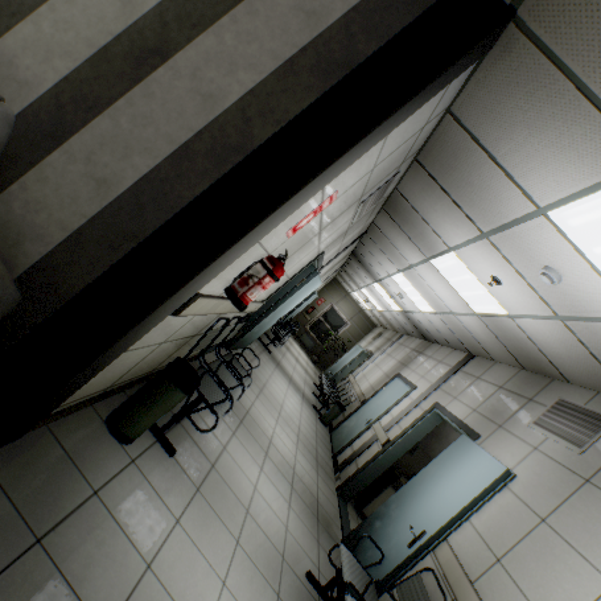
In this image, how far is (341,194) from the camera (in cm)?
298

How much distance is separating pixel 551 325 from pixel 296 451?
13.6 feet

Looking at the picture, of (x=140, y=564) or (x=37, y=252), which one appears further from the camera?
(x=140, y=564)

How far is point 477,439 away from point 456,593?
2.09 m

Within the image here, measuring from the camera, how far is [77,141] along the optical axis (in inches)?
79.9

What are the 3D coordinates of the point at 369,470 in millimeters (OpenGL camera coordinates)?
(1100, -2683, -7039)

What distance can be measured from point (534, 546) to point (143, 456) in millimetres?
3071

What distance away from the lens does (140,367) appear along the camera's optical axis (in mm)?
3257

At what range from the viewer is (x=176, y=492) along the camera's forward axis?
320 centimetres

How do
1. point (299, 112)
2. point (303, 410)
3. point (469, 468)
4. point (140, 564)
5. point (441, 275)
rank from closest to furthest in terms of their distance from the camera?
point (299, 112)
point (140, 564)
point (469, 468)
point (441, 275)
point (303, 410)

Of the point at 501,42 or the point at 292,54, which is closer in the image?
the point at 292,54

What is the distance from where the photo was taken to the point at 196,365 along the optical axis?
548 centimetres

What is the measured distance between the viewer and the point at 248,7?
201cm

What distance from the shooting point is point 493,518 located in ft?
13.3

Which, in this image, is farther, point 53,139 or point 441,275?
point 441,275

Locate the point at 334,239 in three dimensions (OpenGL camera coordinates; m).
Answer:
(0.44, 0.80, -5.33)

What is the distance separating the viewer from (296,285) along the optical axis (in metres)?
7.14

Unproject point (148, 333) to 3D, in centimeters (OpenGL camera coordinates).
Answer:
(-87, -18, -244)

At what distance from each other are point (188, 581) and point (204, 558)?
0.29 meters

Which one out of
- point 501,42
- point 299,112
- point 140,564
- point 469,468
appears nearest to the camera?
point 299,112

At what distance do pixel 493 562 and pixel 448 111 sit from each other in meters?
3.60

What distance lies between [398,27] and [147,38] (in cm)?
126

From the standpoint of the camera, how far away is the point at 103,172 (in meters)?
2.02
